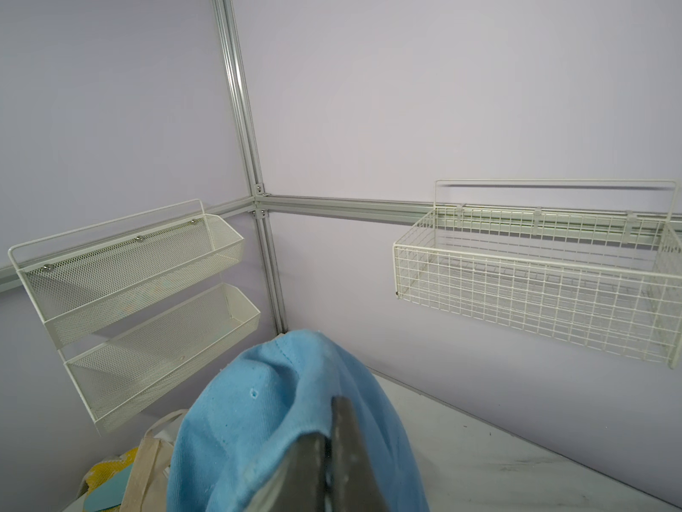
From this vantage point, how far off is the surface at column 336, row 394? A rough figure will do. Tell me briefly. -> Roughly 0.10 metres from the viewpoint.
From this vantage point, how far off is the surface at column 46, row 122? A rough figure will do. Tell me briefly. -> Roughly 0.43 metres from the viewpoint.
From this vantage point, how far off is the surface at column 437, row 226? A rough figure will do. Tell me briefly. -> Roughly 0.50 metres from the viewpoint.
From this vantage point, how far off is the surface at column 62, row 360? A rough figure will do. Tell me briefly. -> Roughly 0.48 metres from the viewpoint.
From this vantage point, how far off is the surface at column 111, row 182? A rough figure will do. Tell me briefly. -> Roughly 0.51 metres from the viewpoint.
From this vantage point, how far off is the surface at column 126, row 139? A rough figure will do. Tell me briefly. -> Roughly 0.52 metres from the viewpoint.
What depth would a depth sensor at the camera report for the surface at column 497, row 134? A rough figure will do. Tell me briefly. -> Approximately 0.41 metres.
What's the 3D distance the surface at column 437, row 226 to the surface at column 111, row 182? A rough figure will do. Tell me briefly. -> About 0.60 metres, straight-line.
